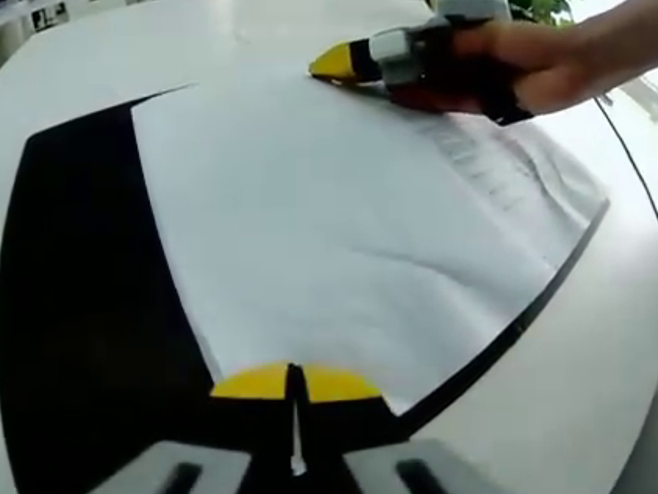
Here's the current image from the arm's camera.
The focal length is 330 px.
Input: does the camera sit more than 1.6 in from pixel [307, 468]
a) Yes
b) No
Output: a
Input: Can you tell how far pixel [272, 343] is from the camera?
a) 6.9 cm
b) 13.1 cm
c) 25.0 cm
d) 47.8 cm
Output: b
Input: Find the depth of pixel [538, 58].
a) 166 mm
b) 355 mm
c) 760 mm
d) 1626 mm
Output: a
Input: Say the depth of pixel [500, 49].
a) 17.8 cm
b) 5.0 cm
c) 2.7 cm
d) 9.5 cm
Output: a
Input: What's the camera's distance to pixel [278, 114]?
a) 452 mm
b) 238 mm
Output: b
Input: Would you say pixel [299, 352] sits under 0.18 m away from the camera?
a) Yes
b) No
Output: a
